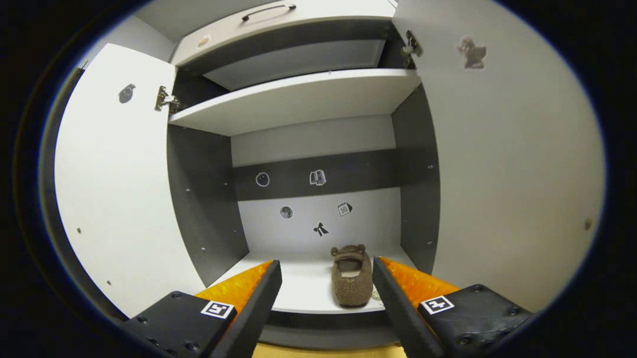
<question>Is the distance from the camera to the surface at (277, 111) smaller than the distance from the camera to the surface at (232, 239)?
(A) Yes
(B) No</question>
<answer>A</answer>
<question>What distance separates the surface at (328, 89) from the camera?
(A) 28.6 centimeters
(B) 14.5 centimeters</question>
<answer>A</answer>
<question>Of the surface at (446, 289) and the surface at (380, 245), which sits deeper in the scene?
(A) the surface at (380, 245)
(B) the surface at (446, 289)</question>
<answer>A</answer>
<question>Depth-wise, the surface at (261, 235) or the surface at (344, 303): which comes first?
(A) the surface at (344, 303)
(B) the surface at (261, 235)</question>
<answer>A</answer>
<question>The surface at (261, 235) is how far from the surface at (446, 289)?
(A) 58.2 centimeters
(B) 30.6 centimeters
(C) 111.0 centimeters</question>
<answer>A</answer>
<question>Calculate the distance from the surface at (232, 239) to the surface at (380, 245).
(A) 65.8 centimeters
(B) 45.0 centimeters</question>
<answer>B</answer>
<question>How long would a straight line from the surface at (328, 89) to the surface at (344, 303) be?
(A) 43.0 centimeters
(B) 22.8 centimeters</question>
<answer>A</answer>
